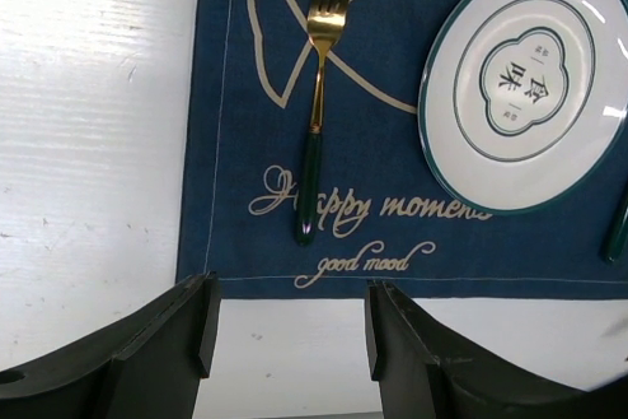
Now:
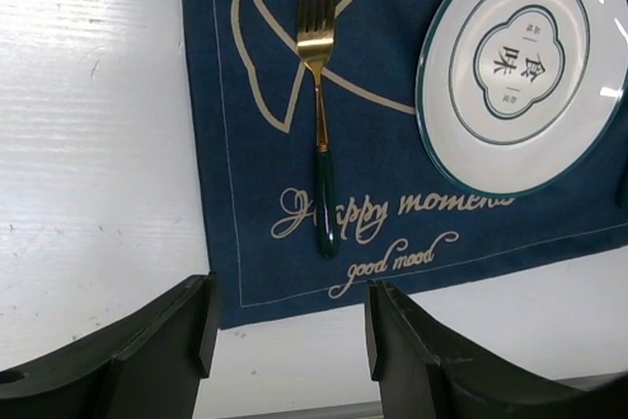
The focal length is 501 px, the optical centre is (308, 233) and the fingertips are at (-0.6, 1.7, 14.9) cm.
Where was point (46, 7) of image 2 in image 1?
[90, 13]
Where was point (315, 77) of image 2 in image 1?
[320, 57]
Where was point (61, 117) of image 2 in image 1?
[98, 118]
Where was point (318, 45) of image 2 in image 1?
[328, 23]
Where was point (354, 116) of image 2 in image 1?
[351, 105]
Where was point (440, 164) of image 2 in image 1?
[434, 167]
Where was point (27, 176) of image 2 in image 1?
[62, 172]
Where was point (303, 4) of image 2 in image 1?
out of view
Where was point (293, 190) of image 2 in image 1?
[278, 168]
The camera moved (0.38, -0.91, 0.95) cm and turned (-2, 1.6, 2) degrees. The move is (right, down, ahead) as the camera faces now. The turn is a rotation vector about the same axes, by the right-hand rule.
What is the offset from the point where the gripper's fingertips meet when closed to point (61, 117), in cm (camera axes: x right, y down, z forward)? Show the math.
Same point in image 1: (98, 118)
Lens distortion: small, but there's too little parallax to triangulate reliably
Depth: about 29.0 cm
Right of the camera: about -14.5 cm
Down from the camera: about -6.8 cm
Offset = (right, down, depth) - fingertips = (-14.5, -6.8, 29.0) - (-0.6, 1.7, 14.9) = (-13.9, -8.5, 14.1) cm
Would closing now pinch that exact spot? no
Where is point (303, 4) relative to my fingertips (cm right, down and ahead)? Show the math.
Same point in image 1: out of view, so can't triangulate
Depth: about 30.0 cm
Right of the camera = (x - centre x) * depth / focal length = (303 - 308) * 30.0 / 501 = -0.3 cm
Down from the camera = (y - centre y) * depth / focal length = (4 - 233) * 30.0 / 501 = -13.7 cm
Offset = (right, down, depth) - fingertips = (-0.3, -13.7, 30.0) - (-0.6, 1.7, 14.9) = (0.3, -15.4, 15.1) cm
Would closing now pinch that exact spot? no
